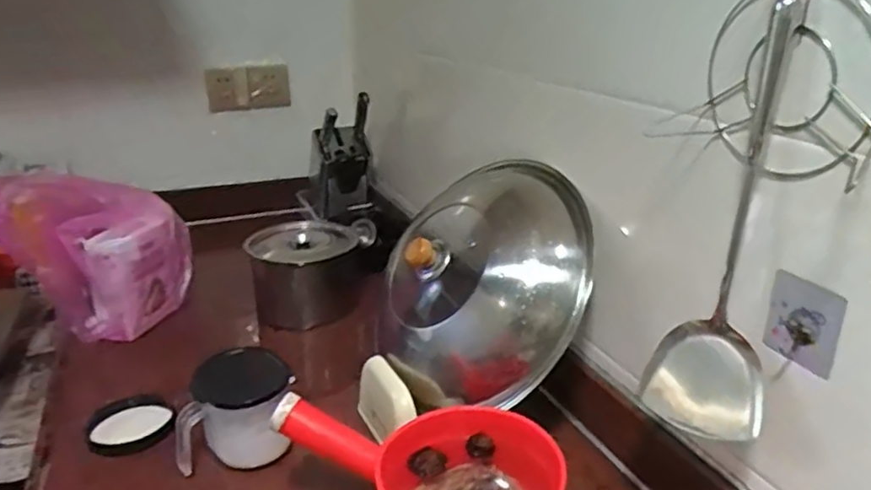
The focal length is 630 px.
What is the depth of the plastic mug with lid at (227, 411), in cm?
74.3
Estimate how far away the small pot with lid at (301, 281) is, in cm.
111.9
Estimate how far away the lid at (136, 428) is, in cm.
78.2
